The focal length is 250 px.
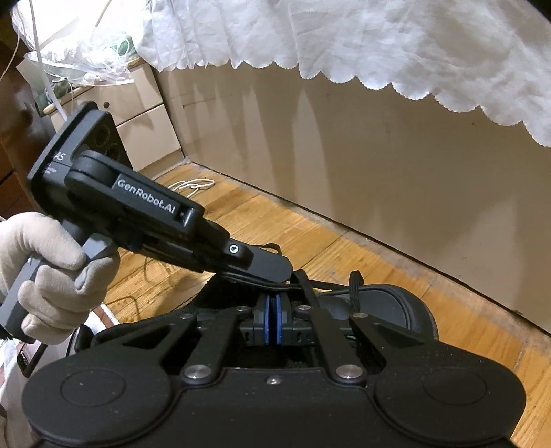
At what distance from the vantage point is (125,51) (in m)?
0.514

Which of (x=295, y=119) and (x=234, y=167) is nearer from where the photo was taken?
(x=295, y=119)

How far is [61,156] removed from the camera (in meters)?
0.123

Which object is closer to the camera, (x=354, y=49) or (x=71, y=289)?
(x=71, y=289)

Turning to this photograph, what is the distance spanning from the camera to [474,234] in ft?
0.623

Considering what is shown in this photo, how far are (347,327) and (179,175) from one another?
721 mm

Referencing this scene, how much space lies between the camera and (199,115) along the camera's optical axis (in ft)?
1.757

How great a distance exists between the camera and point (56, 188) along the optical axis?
0.118 metres

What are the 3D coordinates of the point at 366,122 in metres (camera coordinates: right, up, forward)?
(0.095, 0.119, 0.230)

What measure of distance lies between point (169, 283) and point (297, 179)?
248 millimetres

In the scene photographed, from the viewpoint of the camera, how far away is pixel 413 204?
238 mm

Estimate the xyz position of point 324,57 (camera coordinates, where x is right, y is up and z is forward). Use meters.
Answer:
(0.047, 0.163, 0.185)

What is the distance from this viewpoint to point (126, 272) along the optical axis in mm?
408

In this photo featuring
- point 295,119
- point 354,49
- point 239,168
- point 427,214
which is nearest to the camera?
point 354,49

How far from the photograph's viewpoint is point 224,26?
23.6 cm

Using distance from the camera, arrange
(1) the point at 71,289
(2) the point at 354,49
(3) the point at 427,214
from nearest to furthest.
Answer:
1. (1) the point at 71,289
2. (2) the point at 354,49
3. (3) the point at 427,214

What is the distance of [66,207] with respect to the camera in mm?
129

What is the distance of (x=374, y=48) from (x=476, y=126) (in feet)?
0.336

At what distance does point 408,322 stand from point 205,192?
51.0 centimetres

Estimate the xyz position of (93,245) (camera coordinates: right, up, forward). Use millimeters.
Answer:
(-116, -4, 137)

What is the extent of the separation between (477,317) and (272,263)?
8.82 inches

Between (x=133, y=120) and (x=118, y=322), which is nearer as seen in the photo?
(x=118, y=322)

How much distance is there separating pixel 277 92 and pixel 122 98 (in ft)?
1.843
